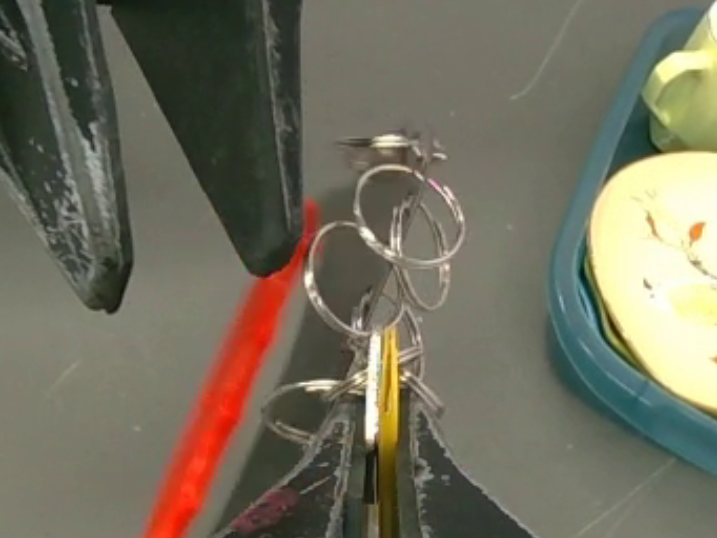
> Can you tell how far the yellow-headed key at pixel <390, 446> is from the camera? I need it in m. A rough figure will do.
0.12 m
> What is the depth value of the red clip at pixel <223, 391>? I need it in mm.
474 mm
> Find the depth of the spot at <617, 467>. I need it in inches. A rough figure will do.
20 in
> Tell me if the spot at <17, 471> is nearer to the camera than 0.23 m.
No
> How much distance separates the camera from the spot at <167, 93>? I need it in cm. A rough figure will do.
16 cm
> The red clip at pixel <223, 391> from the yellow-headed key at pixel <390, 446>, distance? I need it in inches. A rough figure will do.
14 in
